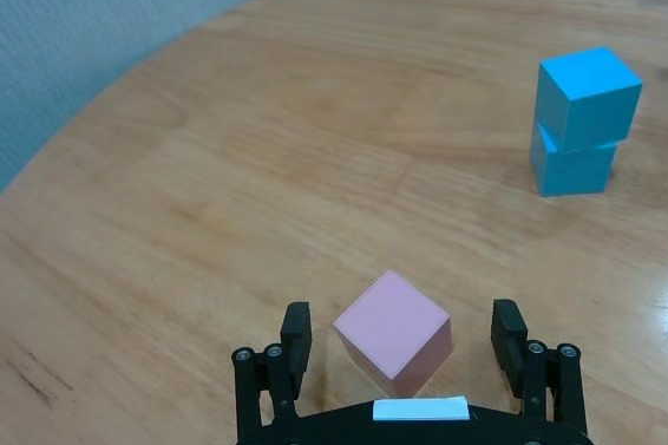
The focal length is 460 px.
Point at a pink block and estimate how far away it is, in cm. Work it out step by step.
Location: (394, 331)
Opposite edges: (357, 299), (435, 369)
Apparent size = √((435 − 357)² + (369 − 299)²) = 105 px
Actual size ≈ 4.0 cm
Depth = focal length × actual size / apparent size = 460 × 4.0 / 105 = 17.5 cm
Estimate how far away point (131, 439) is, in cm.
18.0
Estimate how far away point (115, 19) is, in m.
0.38
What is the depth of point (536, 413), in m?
0.12
